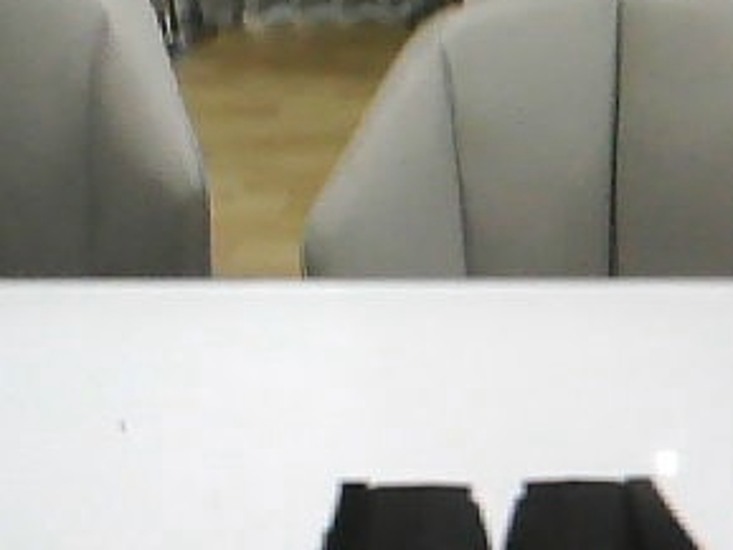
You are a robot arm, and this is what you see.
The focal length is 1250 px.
Looking from the camera, how much further away is pixel [82, 74] than pixel [670, 143]? A rough figure will do.

Depth difference is 18 centimeters.

Straight-line distance, pixel [670, 143] to pixel [26, 64]? A rough figure will do.

Around 61 centimeters.

Depth check: is pixel [561, 173] in front of pixel [26, 64] from the camera's point of view? Return a boolean.

true

